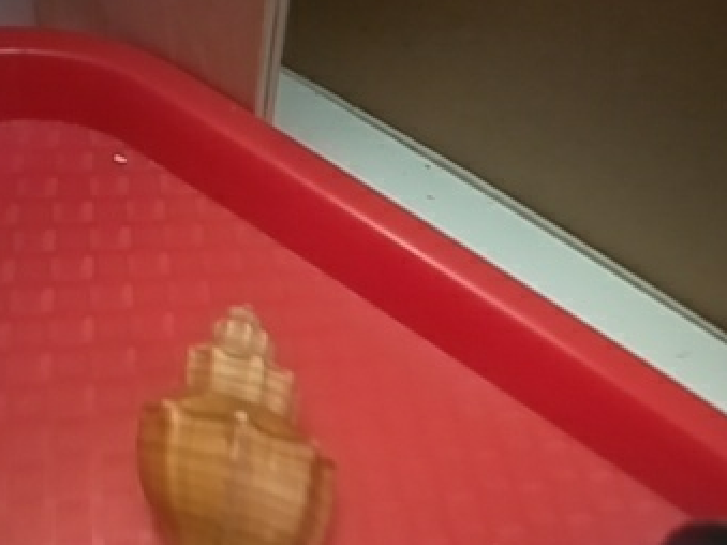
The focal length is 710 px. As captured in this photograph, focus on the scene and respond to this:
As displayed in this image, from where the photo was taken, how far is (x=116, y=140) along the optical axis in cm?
19.1

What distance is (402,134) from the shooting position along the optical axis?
21.4 centimetres

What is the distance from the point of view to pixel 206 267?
0.174 m

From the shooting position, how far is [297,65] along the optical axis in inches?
8.68

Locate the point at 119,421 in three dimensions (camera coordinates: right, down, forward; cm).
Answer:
(-5.2, 3.1, 14.7)

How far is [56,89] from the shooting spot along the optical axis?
189mm

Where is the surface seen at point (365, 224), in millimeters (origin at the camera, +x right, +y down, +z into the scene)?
(0, -11, 169)

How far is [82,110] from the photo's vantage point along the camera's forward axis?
0.626 feet

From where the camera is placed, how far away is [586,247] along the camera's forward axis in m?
0.202

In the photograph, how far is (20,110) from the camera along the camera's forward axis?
19.0 cm

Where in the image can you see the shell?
(232, 537)
